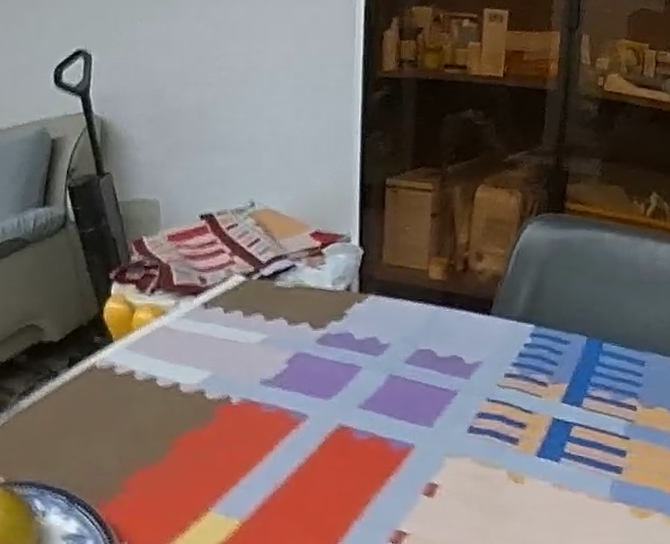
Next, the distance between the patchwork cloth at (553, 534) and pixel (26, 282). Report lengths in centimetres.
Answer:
203.6cm
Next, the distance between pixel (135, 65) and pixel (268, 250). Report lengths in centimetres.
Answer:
93.9cm
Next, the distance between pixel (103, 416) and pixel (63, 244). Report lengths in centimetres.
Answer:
179.9cm
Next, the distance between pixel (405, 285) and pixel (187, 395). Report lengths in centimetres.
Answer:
97.5cm
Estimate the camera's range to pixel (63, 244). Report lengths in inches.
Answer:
82.2in
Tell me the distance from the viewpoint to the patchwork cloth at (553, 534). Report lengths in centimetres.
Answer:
33.5cm
